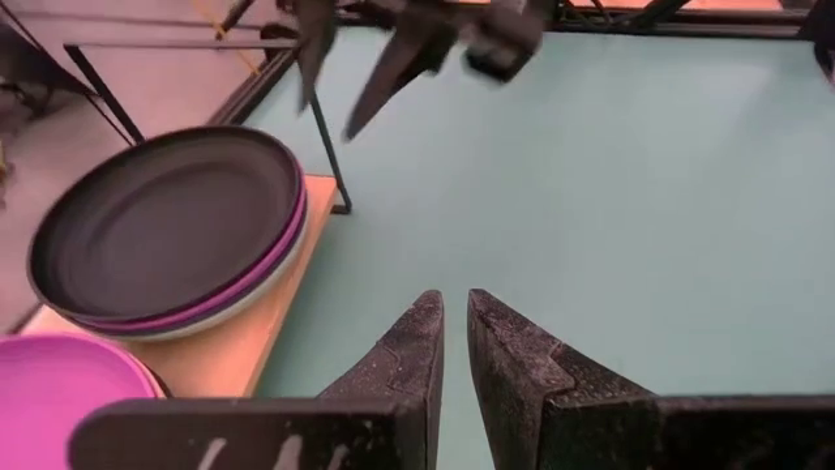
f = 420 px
wrist image vertical delta from the gripper axis to the round pink plastic plate at x=68, y=374: down by 0.112 metres
the round pink plastic plate at x=68, y=374 sideways correction: left by 0.229 metres
end effector approach offset of the round pink plastic plate at x=68, y=374: 0.118 metres
